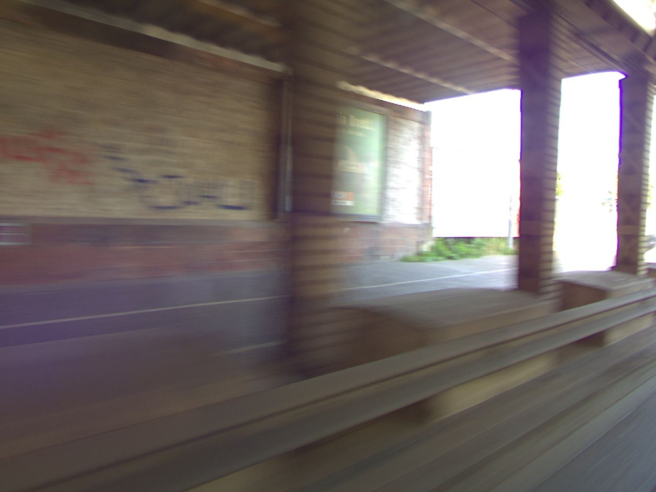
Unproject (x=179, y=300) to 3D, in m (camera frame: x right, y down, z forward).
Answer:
(-2.06, 0.73, 6.90)

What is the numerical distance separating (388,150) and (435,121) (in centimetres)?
266

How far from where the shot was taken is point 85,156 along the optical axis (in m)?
7.99

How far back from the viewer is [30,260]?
7364 millimetres

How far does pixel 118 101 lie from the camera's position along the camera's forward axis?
8335 mm

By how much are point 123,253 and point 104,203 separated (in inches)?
34.6

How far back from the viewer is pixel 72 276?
7814 millimetres

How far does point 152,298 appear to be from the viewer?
6.91m

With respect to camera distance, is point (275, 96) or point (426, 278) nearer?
point (275, 96)

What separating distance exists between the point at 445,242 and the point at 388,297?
8.62 m

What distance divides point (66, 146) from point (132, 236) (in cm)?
180

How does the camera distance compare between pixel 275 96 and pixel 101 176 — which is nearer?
pixel 275 96

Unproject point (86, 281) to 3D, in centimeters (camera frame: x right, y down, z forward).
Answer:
(-391, 56, 790)

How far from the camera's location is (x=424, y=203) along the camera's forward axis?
1520 centimetres

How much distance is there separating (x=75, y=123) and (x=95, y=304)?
3.25 meters

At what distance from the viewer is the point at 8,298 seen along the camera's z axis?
20.7 feet

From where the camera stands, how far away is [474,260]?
14788mm

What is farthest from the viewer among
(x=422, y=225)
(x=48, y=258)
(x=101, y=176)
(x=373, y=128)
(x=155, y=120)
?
(x=422, y=225)

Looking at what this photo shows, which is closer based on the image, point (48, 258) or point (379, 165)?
point (48, 258)

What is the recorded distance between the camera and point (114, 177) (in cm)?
838

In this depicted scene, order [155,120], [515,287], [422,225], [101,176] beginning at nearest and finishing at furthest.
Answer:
[515,287], [101,176], [155,120], [422,225]

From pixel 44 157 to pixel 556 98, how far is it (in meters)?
7.06

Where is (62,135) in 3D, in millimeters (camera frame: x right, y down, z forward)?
(-4257, -1693, 7703)
